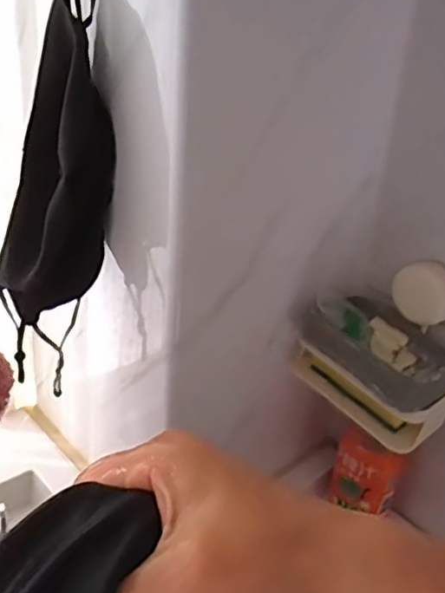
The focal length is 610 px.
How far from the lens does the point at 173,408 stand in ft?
1.62

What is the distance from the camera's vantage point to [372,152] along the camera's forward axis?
54.7cm

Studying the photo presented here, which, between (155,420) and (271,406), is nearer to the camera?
(155,420)

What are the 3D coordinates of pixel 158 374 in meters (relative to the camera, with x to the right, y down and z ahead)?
(-0.051, 0.062, 0.491)

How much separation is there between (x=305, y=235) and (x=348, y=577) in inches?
13.03

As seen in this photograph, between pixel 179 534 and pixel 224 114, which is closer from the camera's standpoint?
pixel 179 534

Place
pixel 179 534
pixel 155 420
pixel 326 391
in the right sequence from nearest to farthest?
pixel 179 534, pixel 155 420, pixel 326 391

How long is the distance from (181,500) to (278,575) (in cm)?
4.4

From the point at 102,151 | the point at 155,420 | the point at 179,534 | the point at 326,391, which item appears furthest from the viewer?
the point at 326,391

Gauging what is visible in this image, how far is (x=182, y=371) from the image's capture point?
0.48 metres

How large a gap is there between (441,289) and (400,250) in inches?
2.89

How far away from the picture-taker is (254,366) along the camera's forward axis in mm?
555

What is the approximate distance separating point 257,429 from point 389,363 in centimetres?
14.7

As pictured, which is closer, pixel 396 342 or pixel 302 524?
pixel 302 524

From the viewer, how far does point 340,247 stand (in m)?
0.56

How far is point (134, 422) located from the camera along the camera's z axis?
0.54m

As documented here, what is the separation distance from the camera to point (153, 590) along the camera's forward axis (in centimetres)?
21.3

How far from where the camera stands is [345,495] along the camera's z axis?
0.60 meters

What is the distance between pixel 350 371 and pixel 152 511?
0.29m

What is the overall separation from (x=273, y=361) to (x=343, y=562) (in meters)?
0.33

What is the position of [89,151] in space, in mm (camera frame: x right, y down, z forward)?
(-97, -106, 439)

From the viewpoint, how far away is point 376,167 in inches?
21.86

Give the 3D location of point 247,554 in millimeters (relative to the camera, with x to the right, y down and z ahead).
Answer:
(9, 92, 224)
